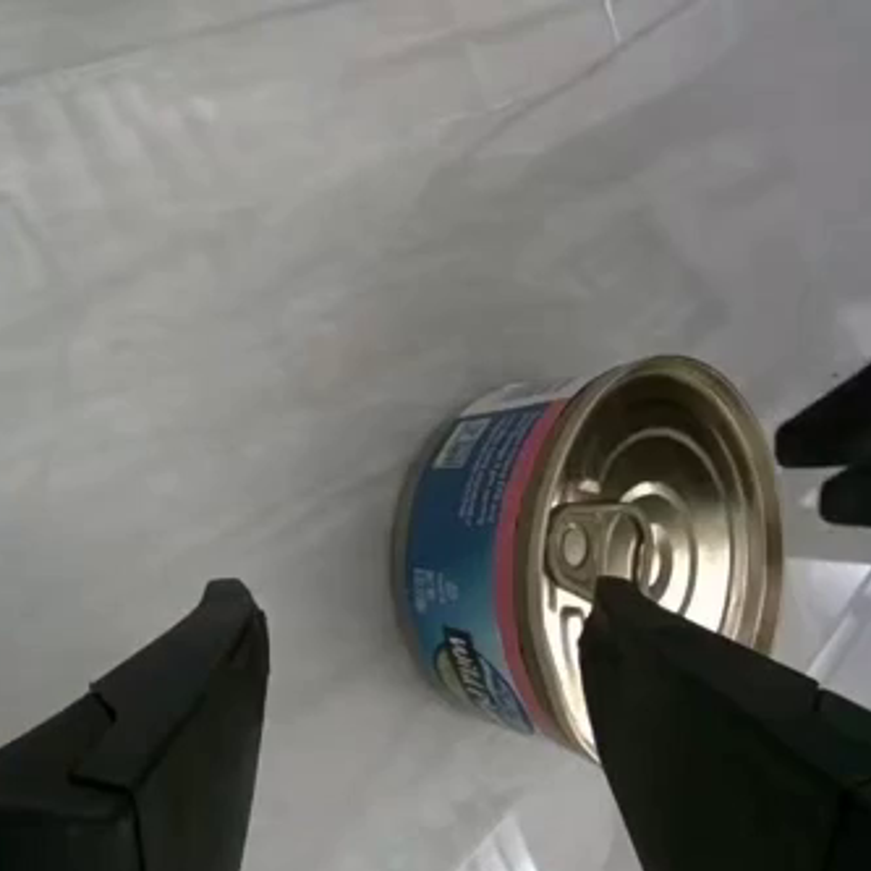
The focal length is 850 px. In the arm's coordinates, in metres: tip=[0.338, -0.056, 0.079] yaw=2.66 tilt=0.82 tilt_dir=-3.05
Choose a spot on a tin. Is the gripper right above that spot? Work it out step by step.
Tin: pixel (600, 474)
Where the gripper would land: (178, 599)
Offset right in the image ~ 0.064 m
Offset up in the image ~ 0.024 m
Image right, in the arm's axes = (cos(yaw), sin(yaw)) = (cos(2.66), sin(2.66)) = (-0.886, 0.463)
Image up, in the arm's axes = (-sin(yaw), cos(yaw)) = (-0.463, -0.886)
Move = offset right * image right + offset up * image up = 0.064 * (-0.886, 0.463) + 0.024 * (-0.463, -0.886) = (-0.068, 0.008) m
New position = tip + move = (0.338, -0.056) + (-0.068, 0.008) = (0.270, -0.048) m
Distance to move = sqrt((-0.068)**2 + 0.008**2) = 0.068 m
Lined up (within 0.02 m)? 0.068 >= 0.02, so no
